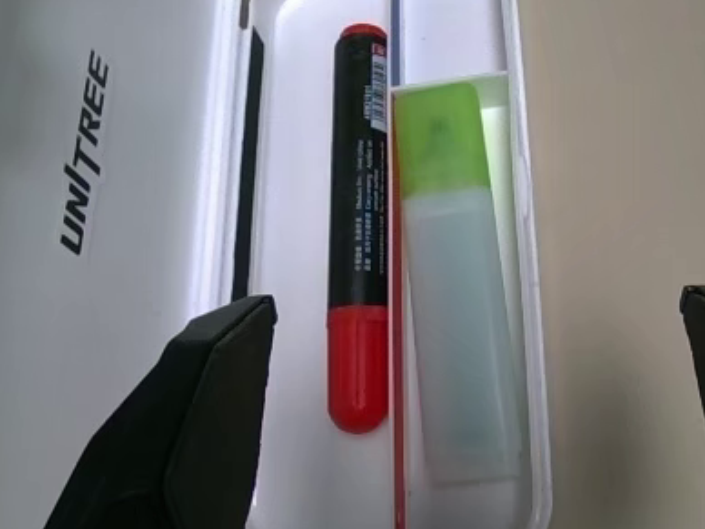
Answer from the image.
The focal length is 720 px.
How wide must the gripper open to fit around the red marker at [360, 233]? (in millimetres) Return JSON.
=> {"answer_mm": 16}
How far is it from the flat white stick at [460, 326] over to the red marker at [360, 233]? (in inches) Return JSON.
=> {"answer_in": 1.5}
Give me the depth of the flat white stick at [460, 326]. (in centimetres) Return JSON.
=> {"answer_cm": 19.3}
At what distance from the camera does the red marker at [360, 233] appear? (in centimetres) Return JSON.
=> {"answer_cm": 19.9}
